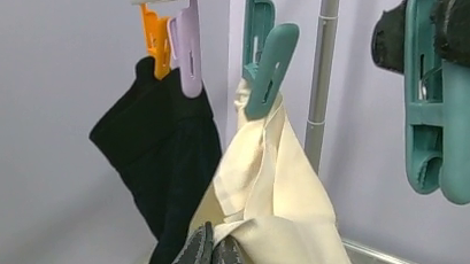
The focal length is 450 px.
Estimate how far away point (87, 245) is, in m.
0.622
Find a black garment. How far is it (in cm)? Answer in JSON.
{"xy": [158, 136], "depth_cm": 35.5}
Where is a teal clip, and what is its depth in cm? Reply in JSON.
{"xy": [448, 95], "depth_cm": 11.8}
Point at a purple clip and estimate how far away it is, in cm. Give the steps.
Pixel: (183, 26)
Edges: (182, 10), (187, 96)
Apparent span = sqrt((187 - 182)^2 + (96 - 10)^2) = 86 px
Physical span ≈ 5.9 cm
Depth = focal length * physical span / apparent span = 450 * 5.9 / 86 = 30.9 cm
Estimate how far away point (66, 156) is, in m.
0.543
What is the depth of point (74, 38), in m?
0.502
